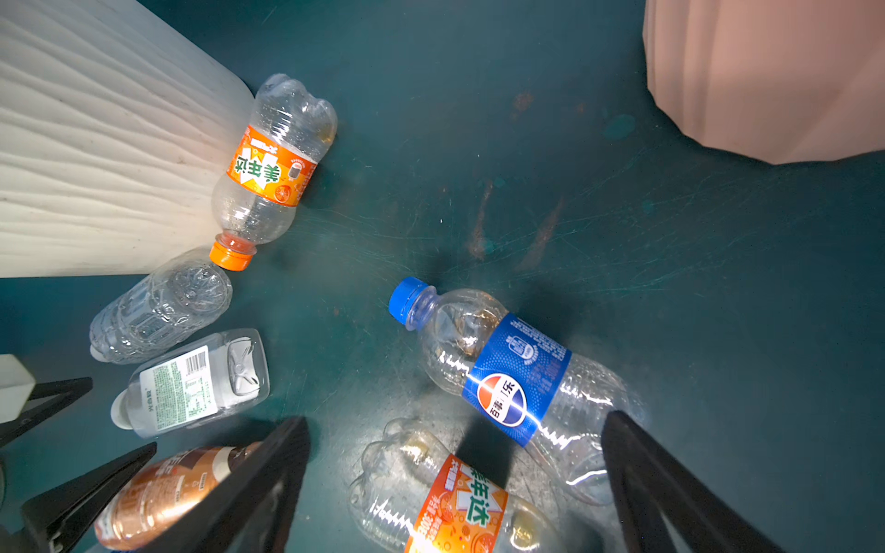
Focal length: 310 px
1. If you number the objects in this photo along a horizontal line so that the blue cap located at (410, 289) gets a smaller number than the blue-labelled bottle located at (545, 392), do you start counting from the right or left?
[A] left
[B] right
[A]
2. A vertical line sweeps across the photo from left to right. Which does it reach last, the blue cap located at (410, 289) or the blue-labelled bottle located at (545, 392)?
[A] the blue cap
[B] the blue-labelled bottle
[B]
